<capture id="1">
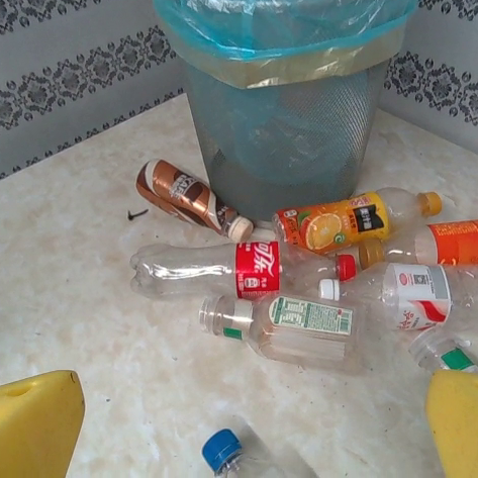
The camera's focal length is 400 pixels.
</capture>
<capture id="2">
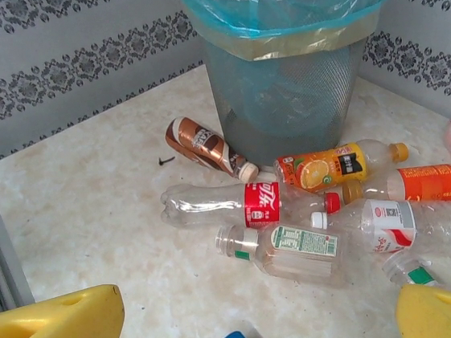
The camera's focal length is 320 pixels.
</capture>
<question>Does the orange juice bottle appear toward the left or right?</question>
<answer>right</answer>
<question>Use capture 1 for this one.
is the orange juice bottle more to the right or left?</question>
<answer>right</answer>
